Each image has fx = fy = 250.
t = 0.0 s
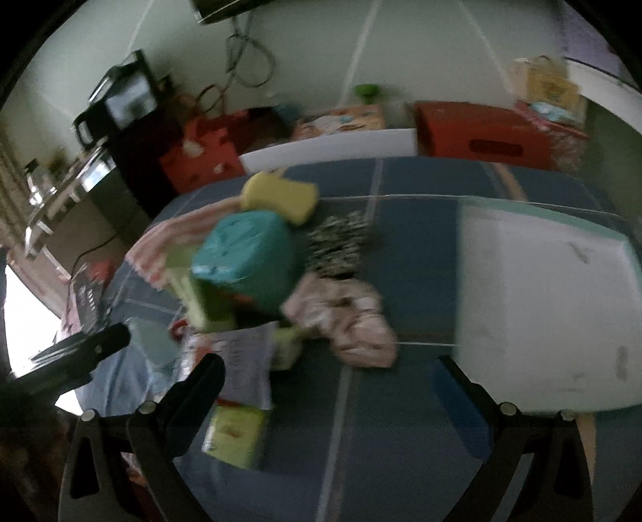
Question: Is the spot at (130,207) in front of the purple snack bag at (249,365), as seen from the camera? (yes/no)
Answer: No.

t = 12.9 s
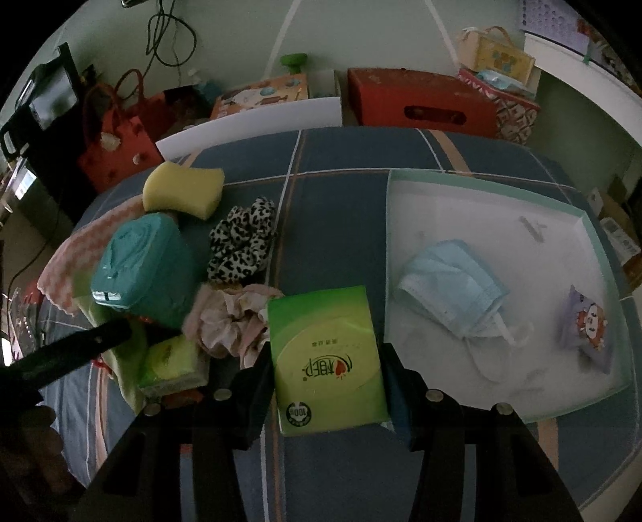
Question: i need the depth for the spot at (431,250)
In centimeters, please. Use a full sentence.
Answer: In this image, the depth of the spot at (431,250) is roughly 18.3 centimetres.

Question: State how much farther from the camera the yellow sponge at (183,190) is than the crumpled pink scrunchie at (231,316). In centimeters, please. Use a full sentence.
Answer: The additional distance from the camera to the yellow sponge at (183,190), beyond the crumpled pink scrunchie at (231,316), is 6.7 centimetres.

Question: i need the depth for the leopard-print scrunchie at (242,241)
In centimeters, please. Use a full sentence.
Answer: The depth of the leopard-print scrunchie at (242,241) is 21.1 centimetres.

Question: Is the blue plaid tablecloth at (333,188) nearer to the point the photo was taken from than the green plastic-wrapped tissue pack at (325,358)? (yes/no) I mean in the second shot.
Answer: No.

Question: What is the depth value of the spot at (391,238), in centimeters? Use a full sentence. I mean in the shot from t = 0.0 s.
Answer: The spot at (391,238) is at a depth of 27.1 centimetres.

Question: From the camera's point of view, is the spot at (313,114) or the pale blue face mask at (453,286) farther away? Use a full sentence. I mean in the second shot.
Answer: Of the pale blue face mask at (453,286) and the spot at (313,114), the more remote from the camera is the spot at (313,114).

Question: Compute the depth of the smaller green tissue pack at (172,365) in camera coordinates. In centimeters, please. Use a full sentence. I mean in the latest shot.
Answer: The smaller green tissue pack at (172,365) sits 15.0 centimetres from the camera.

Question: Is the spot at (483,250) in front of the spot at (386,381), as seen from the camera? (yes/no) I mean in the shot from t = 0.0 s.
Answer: No.

